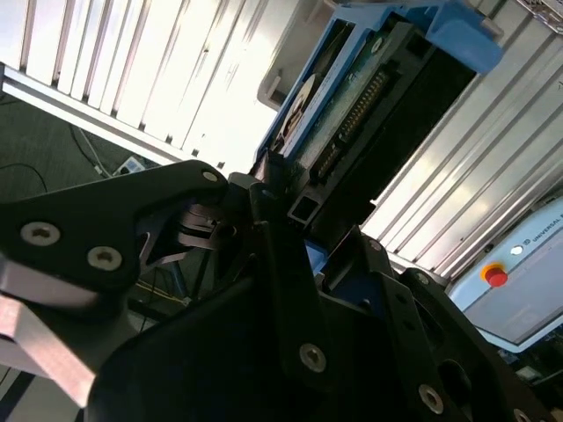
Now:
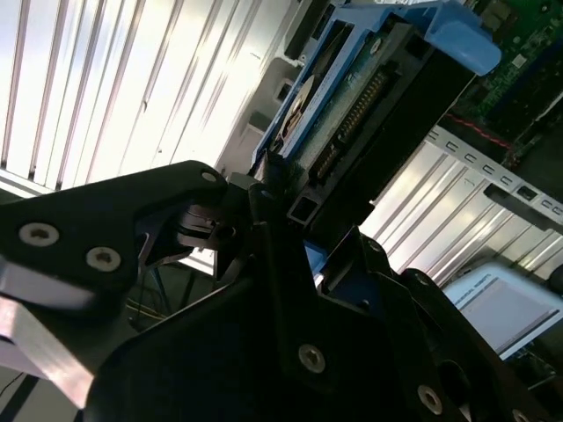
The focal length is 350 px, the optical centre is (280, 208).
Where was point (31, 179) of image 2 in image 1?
[54, 87]
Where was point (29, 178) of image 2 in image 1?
[52, 85]
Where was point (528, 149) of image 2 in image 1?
out of view
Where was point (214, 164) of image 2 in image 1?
[269, 65]
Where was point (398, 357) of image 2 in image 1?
on the gripper
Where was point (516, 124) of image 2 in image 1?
out of view
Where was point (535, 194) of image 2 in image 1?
out of view
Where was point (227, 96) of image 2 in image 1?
out of view
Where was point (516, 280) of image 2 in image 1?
out of view
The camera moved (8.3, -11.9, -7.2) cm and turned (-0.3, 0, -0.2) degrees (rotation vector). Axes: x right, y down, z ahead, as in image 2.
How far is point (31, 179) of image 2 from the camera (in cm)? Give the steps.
In image 1: (54, 87)
Lens distortion: small
With the camera's turn undone = (54, 87) rotated by (0.3, 0, 0.2) degrees = (54, 84)
Parallax in y = 84 - 179 = -95 px
Pixels from centre = 84 - 208 = -124 px
Depth = (focal length * move down - pixels from centre * move ahead) / parallax = (350 * (-11.9) - (-124) * (-7.2)) / (-95) = (-4165 - 892.8) / (-95) = -5057.8 / (-95) = 53.2 cm
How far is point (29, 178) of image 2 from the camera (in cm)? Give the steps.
In image 1: (52, 85)
Lens distortion: small
With the camera's turn undone = (52, 85) rotated by (0.3, 0, 0.2) degrees = (52, 82)
Parallax in y = 82 - 178 = -96 px
Pixels from centre = 82 - 208 = -126 px
Depth = (focal length * move down - pixels from centre * move ahead) / parallax = (350 * (-11.9) - (-126) * (-7.2)) / (-96) = (-4165 - 907.2) / (-96) = -5072.2 / (-96) = 52.8 cm
